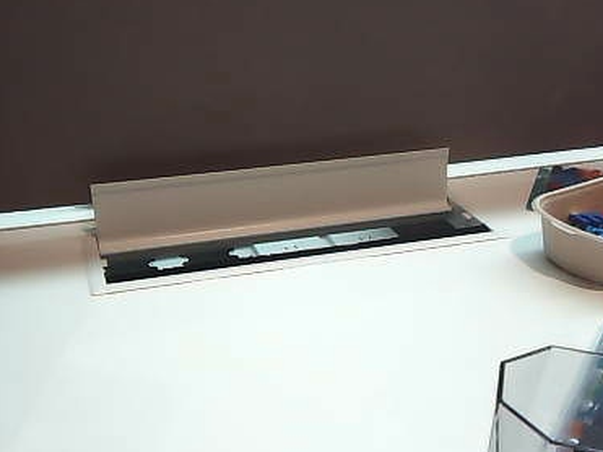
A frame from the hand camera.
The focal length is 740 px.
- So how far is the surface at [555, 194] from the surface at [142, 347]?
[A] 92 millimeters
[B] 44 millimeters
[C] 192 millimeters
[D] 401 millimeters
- D
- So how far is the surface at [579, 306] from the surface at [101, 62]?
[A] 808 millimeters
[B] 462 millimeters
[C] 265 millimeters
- B
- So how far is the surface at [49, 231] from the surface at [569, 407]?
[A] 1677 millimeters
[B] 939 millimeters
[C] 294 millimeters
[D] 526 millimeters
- D
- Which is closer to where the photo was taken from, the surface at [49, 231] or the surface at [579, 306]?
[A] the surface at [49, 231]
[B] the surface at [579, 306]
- B
